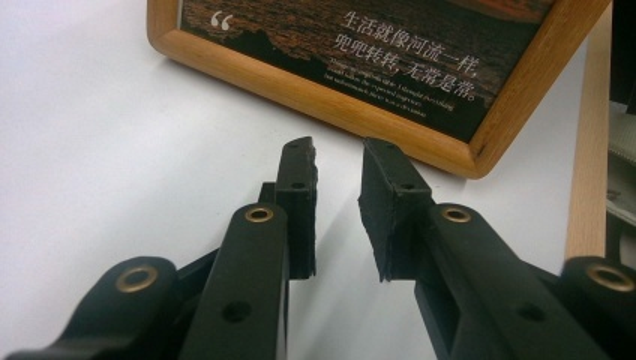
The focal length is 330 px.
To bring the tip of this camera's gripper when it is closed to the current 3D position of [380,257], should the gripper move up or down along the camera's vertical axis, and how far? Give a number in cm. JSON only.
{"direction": "down", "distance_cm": 2.6}

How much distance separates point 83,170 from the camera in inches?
5.39

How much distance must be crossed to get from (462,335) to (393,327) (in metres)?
0.068

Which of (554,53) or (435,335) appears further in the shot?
(554,53)

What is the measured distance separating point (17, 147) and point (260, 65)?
0.364ft

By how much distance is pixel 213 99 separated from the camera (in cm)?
16.9

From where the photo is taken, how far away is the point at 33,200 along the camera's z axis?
0.127m

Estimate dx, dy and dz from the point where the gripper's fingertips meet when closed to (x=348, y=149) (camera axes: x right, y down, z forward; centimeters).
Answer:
(1.1, -1.1, 5.7)

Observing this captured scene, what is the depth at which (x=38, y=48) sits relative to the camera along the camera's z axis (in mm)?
169

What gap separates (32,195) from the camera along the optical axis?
128 millimetres

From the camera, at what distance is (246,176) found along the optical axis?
147 mm

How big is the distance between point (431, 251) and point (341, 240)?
0.066m

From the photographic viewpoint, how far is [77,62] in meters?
0.168

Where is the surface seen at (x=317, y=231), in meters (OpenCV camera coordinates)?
(0.000, 0.022, 0.137)

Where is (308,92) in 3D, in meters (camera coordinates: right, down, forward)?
(-0.005, -0.042, 0.157)

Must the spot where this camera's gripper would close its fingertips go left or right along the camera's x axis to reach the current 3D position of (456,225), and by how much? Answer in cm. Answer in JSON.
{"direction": "right", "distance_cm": 2.6}

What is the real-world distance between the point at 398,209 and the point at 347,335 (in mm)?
62

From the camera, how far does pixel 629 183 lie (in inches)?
9.20

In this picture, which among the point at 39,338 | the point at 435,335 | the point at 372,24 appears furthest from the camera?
the point at 372,24

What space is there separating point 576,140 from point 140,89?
250 mm

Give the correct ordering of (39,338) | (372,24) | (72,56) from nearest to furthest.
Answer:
(39,338) → (372,24) → (72,56)

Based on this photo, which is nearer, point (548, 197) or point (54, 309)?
point (54, 309)

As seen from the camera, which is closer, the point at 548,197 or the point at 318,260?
the point at 318,260

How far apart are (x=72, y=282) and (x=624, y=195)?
334 mm

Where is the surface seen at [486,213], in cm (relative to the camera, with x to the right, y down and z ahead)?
(8.0, 1.6, 15.5)

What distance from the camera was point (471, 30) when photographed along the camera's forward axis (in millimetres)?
132

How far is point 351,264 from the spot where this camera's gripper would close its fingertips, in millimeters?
46
